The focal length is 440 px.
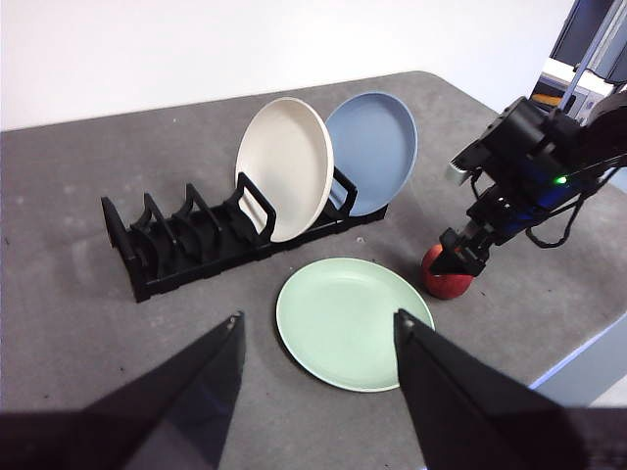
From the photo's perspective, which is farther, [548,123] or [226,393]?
[548,123]

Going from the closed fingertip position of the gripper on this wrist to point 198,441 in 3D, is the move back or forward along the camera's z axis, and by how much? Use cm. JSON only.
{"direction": "back", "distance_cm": 3.6}

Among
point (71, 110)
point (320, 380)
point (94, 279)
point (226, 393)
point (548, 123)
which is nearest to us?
point (226, 393)

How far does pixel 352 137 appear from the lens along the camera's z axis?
0.715 m

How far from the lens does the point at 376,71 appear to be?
114.3 centimetres

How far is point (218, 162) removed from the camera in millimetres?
785

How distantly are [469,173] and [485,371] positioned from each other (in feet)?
1.512

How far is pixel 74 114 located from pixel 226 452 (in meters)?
0.663

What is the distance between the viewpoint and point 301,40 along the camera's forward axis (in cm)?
95.6

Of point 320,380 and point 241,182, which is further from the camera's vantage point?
point 241,182

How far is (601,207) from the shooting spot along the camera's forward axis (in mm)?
858

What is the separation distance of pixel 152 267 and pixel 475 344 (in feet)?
1.401

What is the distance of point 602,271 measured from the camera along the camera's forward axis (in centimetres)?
72.2

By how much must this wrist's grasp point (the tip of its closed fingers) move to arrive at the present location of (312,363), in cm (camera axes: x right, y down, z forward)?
(-1.0, 12.2, 38.3)

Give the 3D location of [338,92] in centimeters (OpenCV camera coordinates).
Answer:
(4.2, -34.1, 106.2)

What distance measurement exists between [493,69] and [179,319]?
4.211 ft

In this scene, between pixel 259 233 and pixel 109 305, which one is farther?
pixel 259 233

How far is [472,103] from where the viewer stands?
3.697 feet

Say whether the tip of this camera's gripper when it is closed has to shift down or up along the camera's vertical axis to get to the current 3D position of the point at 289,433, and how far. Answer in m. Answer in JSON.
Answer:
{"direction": "down", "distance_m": 0.178}

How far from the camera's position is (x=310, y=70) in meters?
1.026

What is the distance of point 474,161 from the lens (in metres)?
0.501

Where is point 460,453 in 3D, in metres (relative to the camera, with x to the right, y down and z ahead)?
(0.028, 0.044, 0.091)

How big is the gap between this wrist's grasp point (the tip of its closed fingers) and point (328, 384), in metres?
0.402

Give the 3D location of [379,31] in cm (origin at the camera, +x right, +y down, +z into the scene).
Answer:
(13.9, -48.3, 105.9)

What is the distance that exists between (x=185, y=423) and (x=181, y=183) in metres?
0.679

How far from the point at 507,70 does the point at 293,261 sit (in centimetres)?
118.9

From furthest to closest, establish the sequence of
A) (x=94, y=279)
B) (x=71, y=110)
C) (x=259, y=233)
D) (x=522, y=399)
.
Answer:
(x=71, y=110) > (x=259, y=233) > (x=94, y=279) > (x=522, y=399)
